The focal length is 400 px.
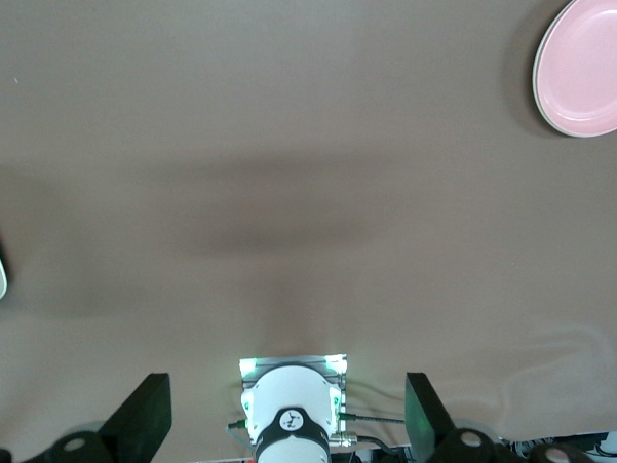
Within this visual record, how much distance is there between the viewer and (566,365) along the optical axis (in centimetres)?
77.5

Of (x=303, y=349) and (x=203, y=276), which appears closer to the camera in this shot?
(x=203, y=276)

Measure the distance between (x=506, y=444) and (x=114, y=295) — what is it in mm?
860

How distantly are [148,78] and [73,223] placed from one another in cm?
24.5

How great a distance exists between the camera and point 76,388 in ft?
2.35

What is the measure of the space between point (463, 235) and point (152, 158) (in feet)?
1.61

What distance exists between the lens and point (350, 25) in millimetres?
507

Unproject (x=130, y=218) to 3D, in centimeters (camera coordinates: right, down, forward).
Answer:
(-26.4, -2.0, 59.3)

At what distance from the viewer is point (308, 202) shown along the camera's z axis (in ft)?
1.97

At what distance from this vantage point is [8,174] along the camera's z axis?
0.56m

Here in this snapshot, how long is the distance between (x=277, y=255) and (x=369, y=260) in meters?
0.15

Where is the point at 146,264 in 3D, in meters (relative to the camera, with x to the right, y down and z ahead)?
(-0.254, 0.052, 0.626)

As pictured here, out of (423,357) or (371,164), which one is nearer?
(371,164)

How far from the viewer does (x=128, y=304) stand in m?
0.65

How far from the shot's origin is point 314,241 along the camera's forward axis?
62.8cm

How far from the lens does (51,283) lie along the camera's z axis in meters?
0.63

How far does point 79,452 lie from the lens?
0.10 metres

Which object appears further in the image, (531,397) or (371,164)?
(531,397)

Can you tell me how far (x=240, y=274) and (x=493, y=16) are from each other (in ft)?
1.68

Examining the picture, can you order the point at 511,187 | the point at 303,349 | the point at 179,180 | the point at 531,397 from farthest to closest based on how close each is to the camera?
the point at 531,397 → the point at 303,349 → the point at 511,187 → the point at 179,180

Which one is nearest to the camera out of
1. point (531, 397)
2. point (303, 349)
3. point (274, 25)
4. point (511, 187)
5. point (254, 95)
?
point (274, 25)

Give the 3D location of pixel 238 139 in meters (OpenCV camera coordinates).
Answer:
(-0.097, -0.129, 0.556)

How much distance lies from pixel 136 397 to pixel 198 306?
0.55 metres
